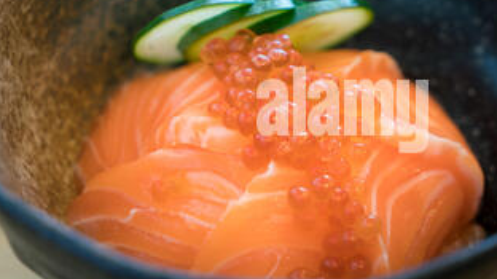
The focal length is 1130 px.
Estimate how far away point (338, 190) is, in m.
0.270
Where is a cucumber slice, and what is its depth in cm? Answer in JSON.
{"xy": [182, 23], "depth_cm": 30.5}
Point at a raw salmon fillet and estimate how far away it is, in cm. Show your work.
Pixel: (271, 182)
Edge pixels: (80, 163), (481, 192)
Span in pixels = √((481 - 80)² + (192 - 163)²) = 402 px
Real span ≈ 10.0 cm
Depth = focal length · real span / span in pixels = 1130 · 10.0 / 402 = 28.1 cm
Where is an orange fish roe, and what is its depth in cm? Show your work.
Pixel: (297, 149)
Edge pixels: (233, 37), (367, 276)
Span in pixels = √((367 - 233)² + (276 - 37)²) = 274 px
Real span ≈ 6.7 cm
Depth = focal length · real span / span in pixels = 1130 · 6.7 / 274 = 27.6 cm
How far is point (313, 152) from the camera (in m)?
0.276
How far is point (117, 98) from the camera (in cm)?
32.5
